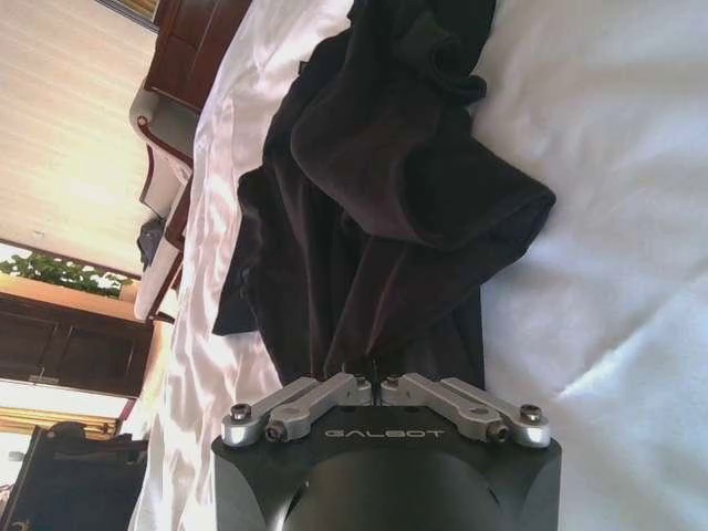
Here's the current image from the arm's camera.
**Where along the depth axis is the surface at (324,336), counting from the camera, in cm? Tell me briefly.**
Seen from the camera, the surface at (324,336) lies at a depth of 31.6 centimeters.

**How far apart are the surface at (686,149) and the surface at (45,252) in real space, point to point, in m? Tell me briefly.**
Between the surface at (686,149) and the surface at (45,252), the distance is 4.898 meters.

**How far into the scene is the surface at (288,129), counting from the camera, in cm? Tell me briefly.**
The camera is separated from the surface at (288,129) by 51.8 centimeters.

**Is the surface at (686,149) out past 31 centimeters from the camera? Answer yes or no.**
no

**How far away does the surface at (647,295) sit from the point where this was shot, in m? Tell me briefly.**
The camera is separated from the surface at (647,295) by 0.171 meters.

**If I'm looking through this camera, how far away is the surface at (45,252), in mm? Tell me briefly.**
The surface at (45,252) is at a depth of 4052 millimeters.

